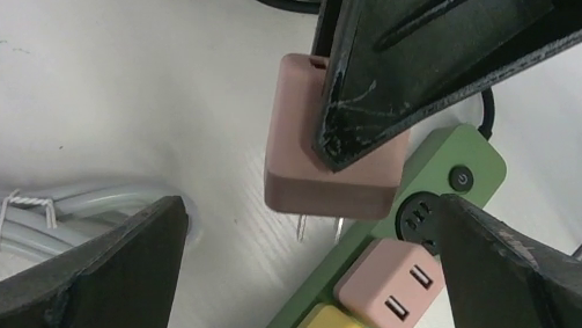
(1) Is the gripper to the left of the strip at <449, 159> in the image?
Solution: Yep.
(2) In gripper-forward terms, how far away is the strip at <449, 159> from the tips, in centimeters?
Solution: About 9.7 cm.
